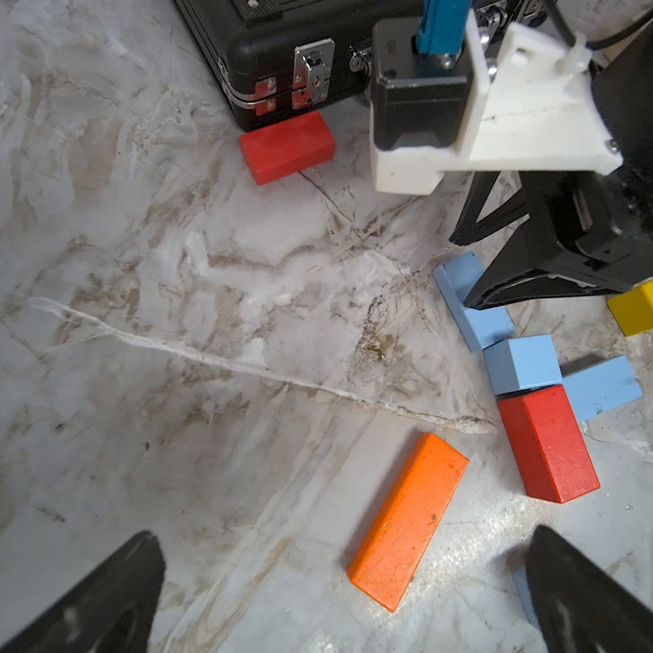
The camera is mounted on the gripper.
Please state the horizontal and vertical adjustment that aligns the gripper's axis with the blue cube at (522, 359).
Right 0.108 meters; down 0.023 meters

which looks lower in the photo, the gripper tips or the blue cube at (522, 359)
The gripper tips

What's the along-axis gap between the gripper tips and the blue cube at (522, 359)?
0.132 meters

